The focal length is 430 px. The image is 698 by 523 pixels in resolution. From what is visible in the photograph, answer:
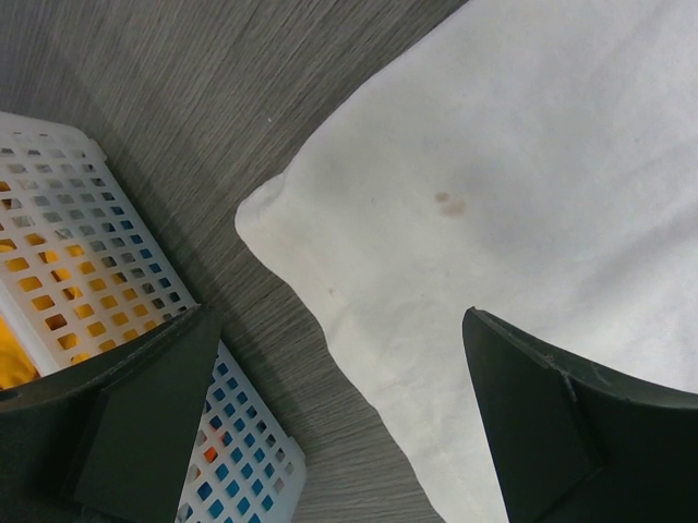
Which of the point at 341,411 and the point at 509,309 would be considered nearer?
the point at 509,309

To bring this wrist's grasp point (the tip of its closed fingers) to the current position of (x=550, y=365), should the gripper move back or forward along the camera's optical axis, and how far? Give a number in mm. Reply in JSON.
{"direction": "back", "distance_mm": 58}

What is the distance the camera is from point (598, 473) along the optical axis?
72mm

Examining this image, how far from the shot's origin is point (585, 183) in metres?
0.149

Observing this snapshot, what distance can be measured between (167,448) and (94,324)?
0.124m

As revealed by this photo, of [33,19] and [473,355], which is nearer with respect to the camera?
[473,355]

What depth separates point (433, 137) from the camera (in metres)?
0.170

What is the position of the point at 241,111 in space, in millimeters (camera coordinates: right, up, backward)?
(-55, 76, -214)

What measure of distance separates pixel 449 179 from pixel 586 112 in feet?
0.171

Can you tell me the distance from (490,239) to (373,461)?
15.6 centimetres

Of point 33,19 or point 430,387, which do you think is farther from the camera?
point 33,19

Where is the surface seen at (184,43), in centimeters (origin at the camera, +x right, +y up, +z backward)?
(-8.5, 11.3, -21.8)

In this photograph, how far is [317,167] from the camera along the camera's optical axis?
0.196 m

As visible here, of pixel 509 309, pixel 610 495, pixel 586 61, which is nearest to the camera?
pixel 610 495

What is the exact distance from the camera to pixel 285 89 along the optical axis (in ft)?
0.648

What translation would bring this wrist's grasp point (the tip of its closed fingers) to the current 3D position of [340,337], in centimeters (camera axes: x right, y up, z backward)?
(-0.2, -2.0, -7.6)

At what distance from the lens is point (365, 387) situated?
231mm

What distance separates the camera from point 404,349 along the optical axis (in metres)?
0.212

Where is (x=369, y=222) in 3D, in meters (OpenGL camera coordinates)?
(0.009, 0.019, -0.198)

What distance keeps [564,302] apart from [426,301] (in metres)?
0.057

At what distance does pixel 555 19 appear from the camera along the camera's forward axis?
0.138 m

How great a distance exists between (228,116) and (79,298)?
0.116 meters

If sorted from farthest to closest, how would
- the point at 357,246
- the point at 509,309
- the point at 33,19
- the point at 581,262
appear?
the point at 33,19 > the point at 357,246 > the point at 509,309 > the point at 581,262

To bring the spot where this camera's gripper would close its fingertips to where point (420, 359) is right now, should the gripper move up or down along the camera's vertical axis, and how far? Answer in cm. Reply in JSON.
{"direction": "down", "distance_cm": 2.8}

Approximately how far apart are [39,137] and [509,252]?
0.853 feet

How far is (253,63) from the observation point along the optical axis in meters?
0.201

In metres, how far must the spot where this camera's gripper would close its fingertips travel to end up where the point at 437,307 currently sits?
0.063
